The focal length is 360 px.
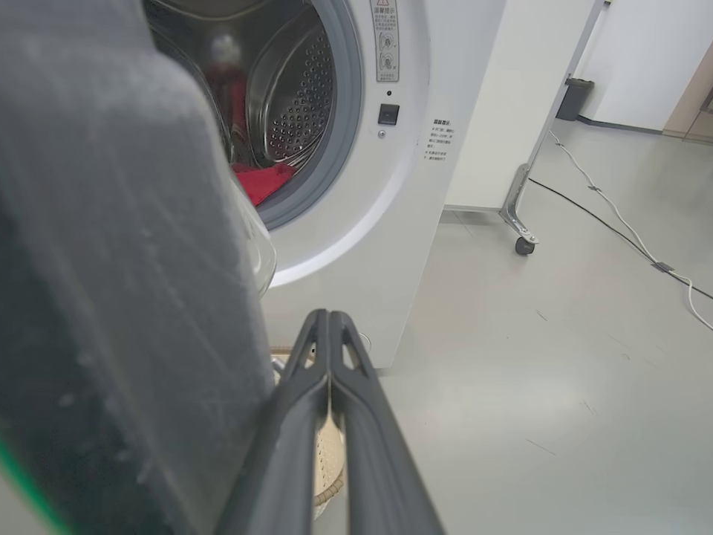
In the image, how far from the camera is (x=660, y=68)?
8.659 ft

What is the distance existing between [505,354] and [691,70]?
10.631 ft

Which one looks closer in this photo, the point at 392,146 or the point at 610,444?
the point at 392,146

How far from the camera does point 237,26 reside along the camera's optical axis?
23.03 inches

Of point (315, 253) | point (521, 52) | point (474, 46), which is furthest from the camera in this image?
point (521, 52)

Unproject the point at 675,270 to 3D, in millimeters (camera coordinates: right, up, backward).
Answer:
(1028, -9, -1195)

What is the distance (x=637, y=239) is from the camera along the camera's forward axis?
1.343 meters

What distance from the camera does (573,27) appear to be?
37.77 inches

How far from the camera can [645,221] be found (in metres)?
1.491

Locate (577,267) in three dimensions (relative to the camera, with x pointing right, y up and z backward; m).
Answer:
(0.658, -0.002, -1.112)

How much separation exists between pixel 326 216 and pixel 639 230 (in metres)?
1.448

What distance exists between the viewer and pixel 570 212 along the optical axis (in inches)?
56.76

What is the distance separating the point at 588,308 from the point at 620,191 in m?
1.106

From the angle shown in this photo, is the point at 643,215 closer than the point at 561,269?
No

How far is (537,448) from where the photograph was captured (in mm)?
604

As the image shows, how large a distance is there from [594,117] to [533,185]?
1.748m

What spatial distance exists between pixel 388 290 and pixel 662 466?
1.864 feet

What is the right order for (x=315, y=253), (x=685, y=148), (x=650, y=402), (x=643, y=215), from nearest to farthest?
(x=315, y=253)
(x=650, y=402)
(x=643, y=215)
(x=685, y=148)

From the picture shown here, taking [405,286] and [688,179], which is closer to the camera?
[405,286]

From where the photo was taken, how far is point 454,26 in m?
0.353

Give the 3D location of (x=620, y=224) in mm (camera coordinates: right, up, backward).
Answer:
(1008, 165, -1430)

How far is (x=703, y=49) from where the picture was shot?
2578 mm

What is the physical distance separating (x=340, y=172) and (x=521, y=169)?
93.2cm
